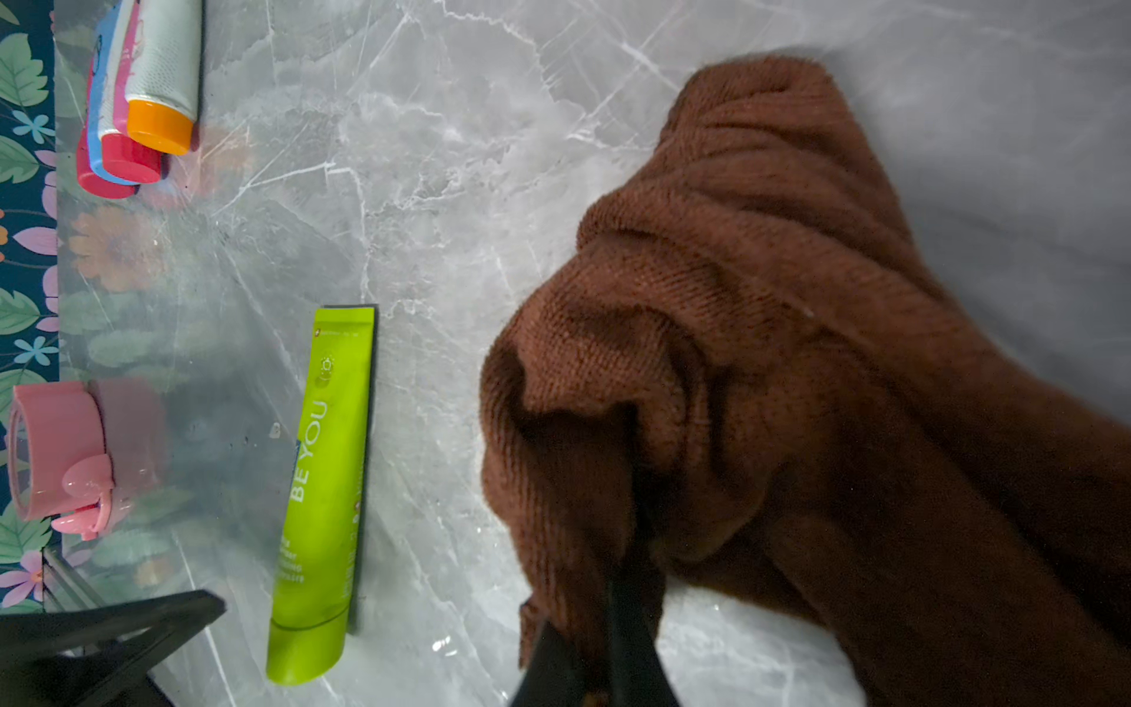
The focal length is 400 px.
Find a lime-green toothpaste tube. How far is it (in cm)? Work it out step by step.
Pixel: (324, 506)
Edge pixels: (289, 490), (361, 501)
Size in the image = √((361 - 289)² + (501 - 490)²) = 73 px
Real size ≈ 3.1 cm
Distance from the camera = focal length · real size / size in the image = 400 · 3.1 / 73 = 17.0 cm
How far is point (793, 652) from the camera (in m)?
0.102
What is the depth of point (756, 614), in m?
0.106
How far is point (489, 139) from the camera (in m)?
0.148
